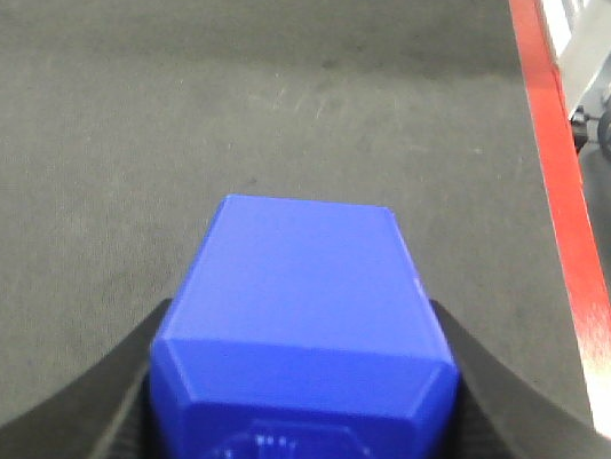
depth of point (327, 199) about 44 cm
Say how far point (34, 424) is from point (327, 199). about 37 cm
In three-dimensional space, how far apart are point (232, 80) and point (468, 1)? about 26 cm
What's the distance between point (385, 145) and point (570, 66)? about 21 cm
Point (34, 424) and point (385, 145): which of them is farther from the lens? point (385, 145)
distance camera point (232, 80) about 50 cm
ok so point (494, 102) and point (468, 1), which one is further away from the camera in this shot point (468, 1)
